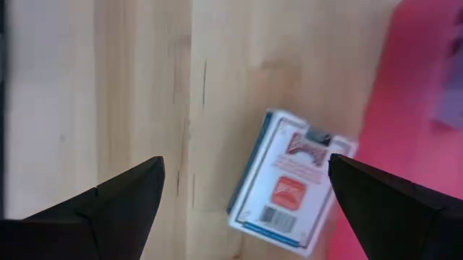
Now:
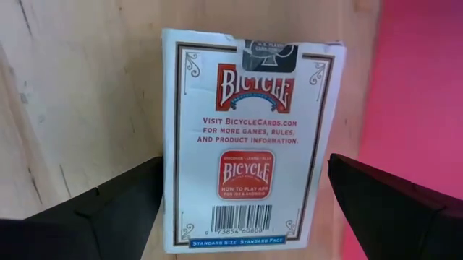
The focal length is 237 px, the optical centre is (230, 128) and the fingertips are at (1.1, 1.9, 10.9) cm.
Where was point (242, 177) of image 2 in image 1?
[286, 193]
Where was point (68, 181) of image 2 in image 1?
[195, 183]
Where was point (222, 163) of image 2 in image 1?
[279, 181]
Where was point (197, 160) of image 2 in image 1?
[267, 174]
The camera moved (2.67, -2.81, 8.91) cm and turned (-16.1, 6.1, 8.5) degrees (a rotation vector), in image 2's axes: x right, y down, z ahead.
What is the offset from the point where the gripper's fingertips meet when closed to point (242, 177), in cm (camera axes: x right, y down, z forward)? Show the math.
Same point in image 1: (286, 193)
Lens distortion: small
Corrected for the turn = (286, 193) rotated by (16.1, -6.1, -8.5) degrees = (262, 118)
Shift in y = 118 - 177 = -59 px
Pixels from centre = 118 - 128 = -10 px
Depth = (focal length * move down - pixels from centre * move ahead) / shift = (237 * (-2.81) - (-10) * 8.91) / (-59) = (-665.97 - (-89.1)) / (-59) = -576.87 / (-59) = 9.8 cm
Right of the camera = (x - centre x) * depth / focal length = (242 - 230) * 9.8 / 237 = 0.5 cm
Down from the camera = (y - centre y) * depth / focal length = (177 - 128) * 9.8 / 237 = 2.0 cm
Offset = (right, down, depth) - fingertips = (0.5, 2.0, 9.8) - (1.1, 1.9, 10.9) = (-0.6, 0.1, -1.1) cm
Is that point where the fingertips would close? yes
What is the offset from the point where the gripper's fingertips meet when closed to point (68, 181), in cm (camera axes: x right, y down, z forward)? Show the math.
Same point in image 1: (195, 183)
Lens distortion: small
Corrected for the turn = (195, 183) rotated by (16.1, -6.1, -8.5) degrees = (174, 122)
Shift in x = 174 - 68 = 106 px
Pixels from centre = 174 - 230 = -56 px
Depth = (focal length * move right - pixels from centre * move ahead) / shift = (237 * 2.67 - (-56) * 8.91) / 106 = (632.79 - (-498.96)) / 106 = 1131.75 / 106 = 10.7 cm
Right of the camera = (x - centre x) * depth / focal length = (68 - 230) * 10.7 / 237 = -7.3 cm
Down from the camera = (y - centre y) * depth / focal length = (181 - 128) * 10.7 / 237 = 2.4 cm
Offset = (right, down, depth) - fingertips = (-7.3, 2.4, 10.7) - (1.1, 1.9, 10.9) = (-8.4, 0.5, -0.2) cm
Is that point where the fingertips would close? no
